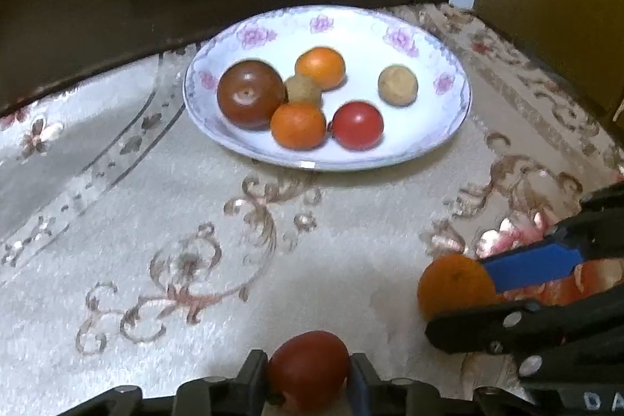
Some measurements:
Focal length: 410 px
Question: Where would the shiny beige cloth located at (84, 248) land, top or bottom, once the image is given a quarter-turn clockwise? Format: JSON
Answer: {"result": "top"}

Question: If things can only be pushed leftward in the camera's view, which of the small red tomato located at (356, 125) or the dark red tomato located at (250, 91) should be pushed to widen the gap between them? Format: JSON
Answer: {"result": "the dark red tomato"}

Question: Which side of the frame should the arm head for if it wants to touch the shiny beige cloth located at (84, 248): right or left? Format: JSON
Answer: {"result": "left"}

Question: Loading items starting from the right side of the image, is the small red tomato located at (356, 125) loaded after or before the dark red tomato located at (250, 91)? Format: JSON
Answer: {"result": "before"}

